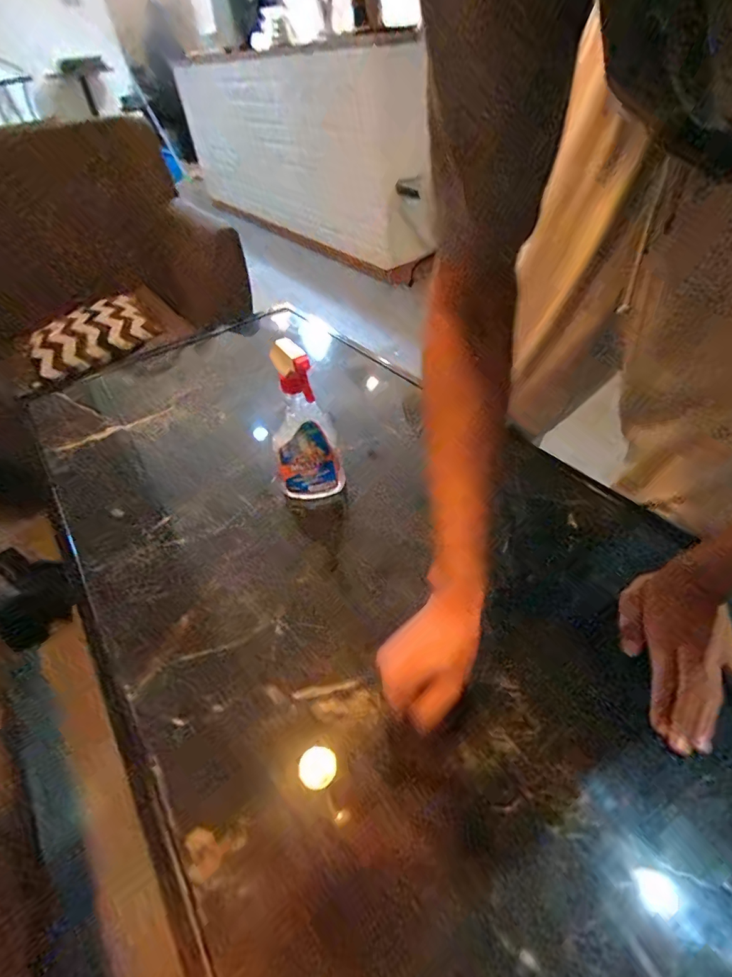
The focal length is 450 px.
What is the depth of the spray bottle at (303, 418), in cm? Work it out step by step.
Endpoints: (283, 337), (318, 501)
Physical size ≈ 21.5 cm
Size in the image = √((318 - 283)² + (501 - 337)²) = 168 px
Distance from the camera = focal length · physical size / size in the image = 450 · 21.5 / 168 = 57.6 cm
